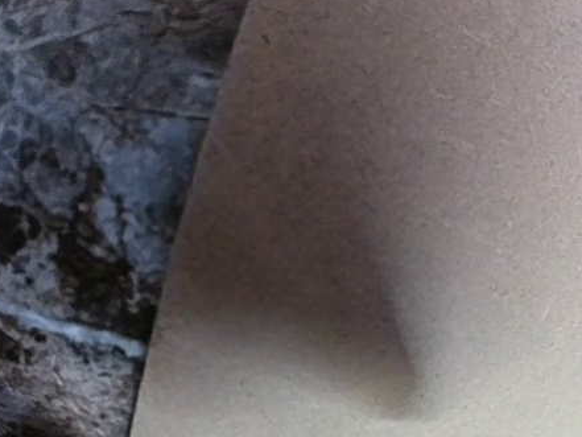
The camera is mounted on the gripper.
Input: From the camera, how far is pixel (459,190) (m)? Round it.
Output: Somewhere near 0.07 metres.
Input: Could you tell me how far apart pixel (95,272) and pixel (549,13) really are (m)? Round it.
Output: About 0.09 metres apart.
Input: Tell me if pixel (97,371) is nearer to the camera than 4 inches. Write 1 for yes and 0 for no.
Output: 1
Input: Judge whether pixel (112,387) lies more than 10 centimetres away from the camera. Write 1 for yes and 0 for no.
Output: 0
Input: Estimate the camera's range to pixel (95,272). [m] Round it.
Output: Depth: 0.06 metres.
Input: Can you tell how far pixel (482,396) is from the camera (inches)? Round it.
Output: Somewhere near 4 inches.
